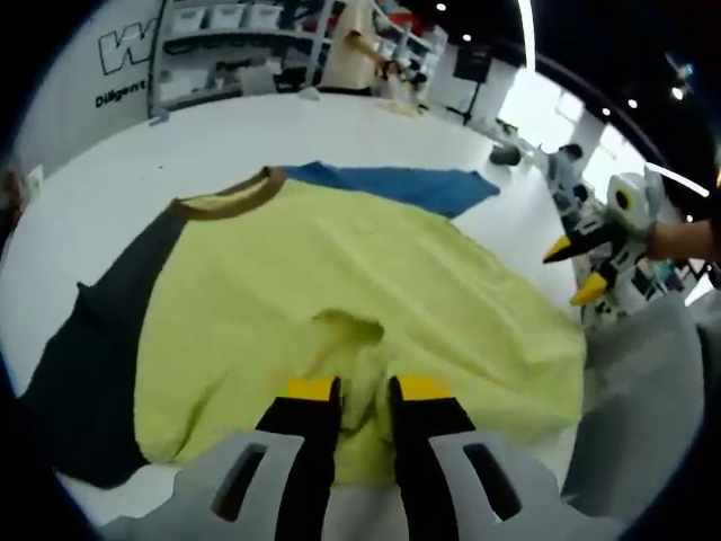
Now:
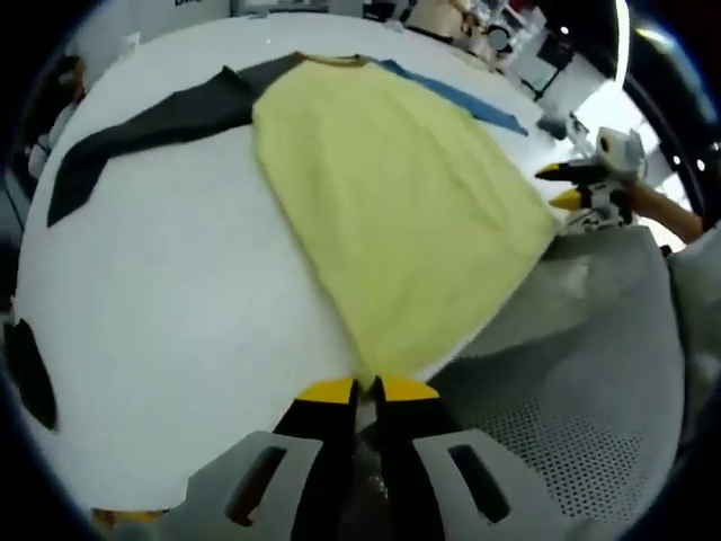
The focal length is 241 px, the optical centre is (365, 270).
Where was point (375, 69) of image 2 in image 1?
[295, 189]
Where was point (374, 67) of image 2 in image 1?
[293, 185]
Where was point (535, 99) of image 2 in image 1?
[465, 123]
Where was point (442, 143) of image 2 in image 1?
[448, 343]
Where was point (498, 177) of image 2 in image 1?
[523, 334]
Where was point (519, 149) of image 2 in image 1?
[508, 228]
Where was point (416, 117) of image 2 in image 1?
[393, 301]
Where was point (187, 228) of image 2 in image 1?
out of view
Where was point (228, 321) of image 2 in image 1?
out of view
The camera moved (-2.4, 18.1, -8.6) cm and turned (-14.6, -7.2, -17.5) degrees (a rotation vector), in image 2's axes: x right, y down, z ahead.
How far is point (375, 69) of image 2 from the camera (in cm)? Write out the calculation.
Same point in image 1: (295, 189)
Lens distortion: too large to triangulate
Depth ≈ 29.6 cm
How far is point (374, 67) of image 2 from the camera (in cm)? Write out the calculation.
Same point in image 1: (293, 185)
Lens distortion: too large to triangulate
Depth ≈ 29.8 cm
